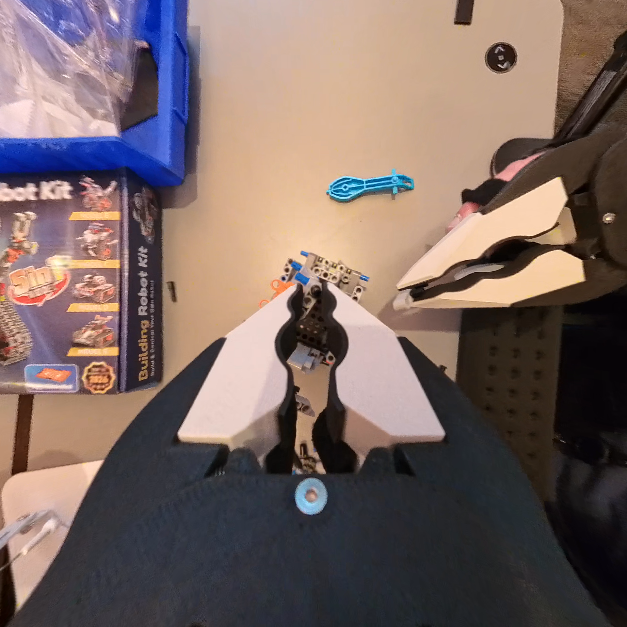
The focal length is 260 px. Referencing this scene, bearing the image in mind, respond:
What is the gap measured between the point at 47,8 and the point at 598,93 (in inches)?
21.31

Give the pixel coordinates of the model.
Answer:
(334,271)

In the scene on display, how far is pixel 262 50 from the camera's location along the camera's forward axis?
1.019 feet

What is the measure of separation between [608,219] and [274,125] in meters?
0.315

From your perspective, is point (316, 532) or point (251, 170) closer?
point (316, 532)

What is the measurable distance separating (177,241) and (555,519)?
52.0cm

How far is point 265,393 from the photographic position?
0.074m

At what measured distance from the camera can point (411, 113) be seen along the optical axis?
30.3cm

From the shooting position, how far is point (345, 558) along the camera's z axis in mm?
42

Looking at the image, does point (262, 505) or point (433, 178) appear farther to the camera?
point (433, 178)

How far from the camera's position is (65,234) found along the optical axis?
0.845 ft

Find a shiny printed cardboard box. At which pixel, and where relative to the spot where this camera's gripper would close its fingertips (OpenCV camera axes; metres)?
[85,278], offset (-0.222, -0.019, 0.104)

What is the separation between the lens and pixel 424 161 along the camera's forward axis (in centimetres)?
30.2

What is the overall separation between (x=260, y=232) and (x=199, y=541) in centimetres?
30.1

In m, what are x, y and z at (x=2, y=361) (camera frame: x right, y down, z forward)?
(-0.306, 0.047, 0.258)

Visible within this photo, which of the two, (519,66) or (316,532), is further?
(519,66)

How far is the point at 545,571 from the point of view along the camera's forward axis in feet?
0.142

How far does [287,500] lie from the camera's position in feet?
0.160

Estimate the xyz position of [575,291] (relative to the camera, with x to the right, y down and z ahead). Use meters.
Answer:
(0.160, -0.013, 0.160)
